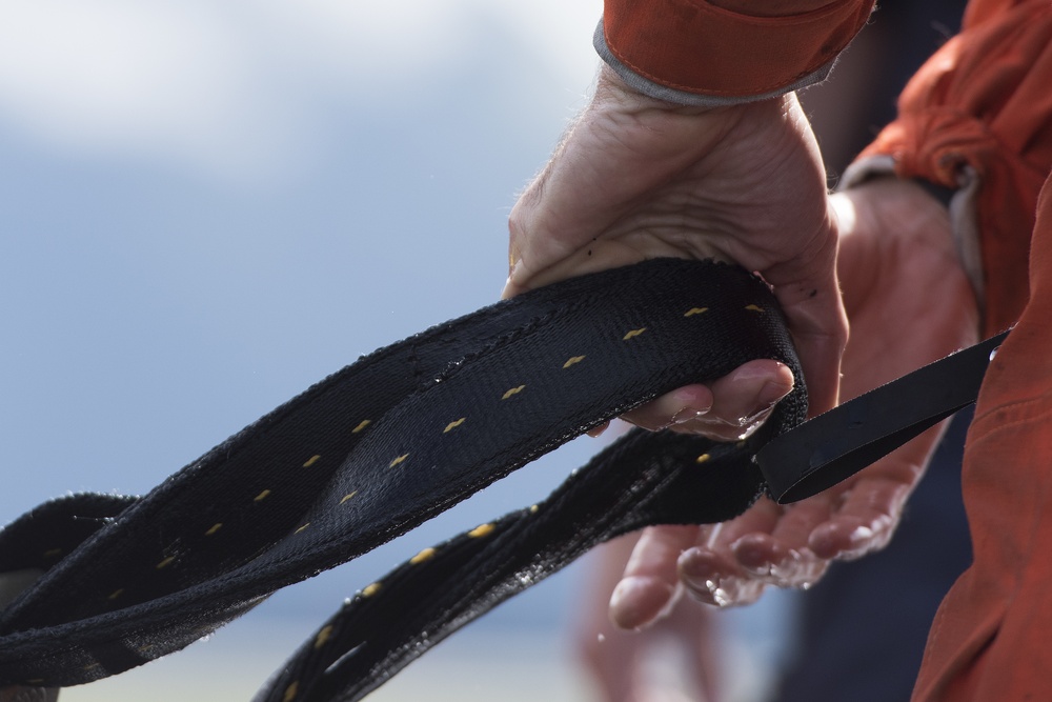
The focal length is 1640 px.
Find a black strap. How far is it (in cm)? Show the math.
Position in the image: (872, 424)
Opposite edges: (767, 483), (1007, 334)
Size in the image = sqrt((1007 - 767)^2 + (483 - 334)^2) = 282 px
Real size ≈ 11.3 cm
Depth = focal length * real size / size in the image = 1640 * 11.3 / 282 = 65.7 cm
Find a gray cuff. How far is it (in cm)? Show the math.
Position in the image: (693, 97)
Opposite edges: (601, 57), (820, 82)
Size in the image = sqrt((820 - 601)^2 + (82 - 57)^2) = 220 px
Real size ≈ 8.9 cm
Depth = focal length * real size / size in the image = 1640 * 8.9 / 220 = 66.3 cm
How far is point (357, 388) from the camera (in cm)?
67.2
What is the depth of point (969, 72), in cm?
95.9
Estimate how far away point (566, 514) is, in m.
0.737
